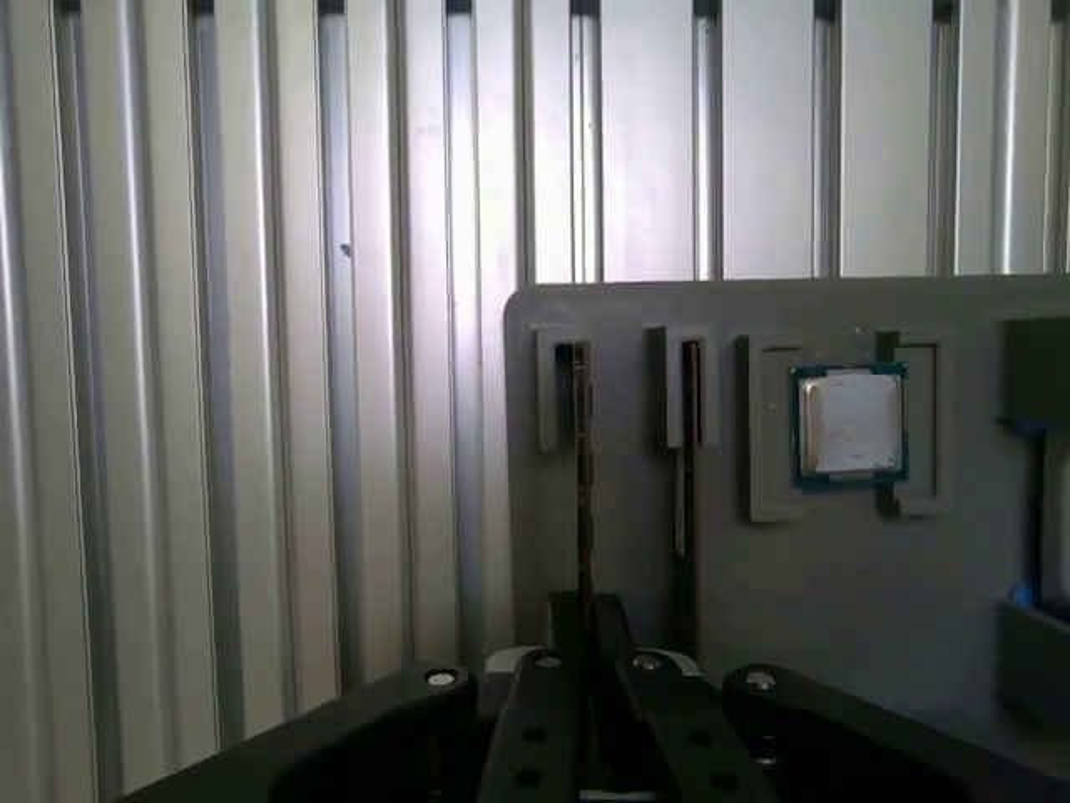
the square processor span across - 3.4 cm.
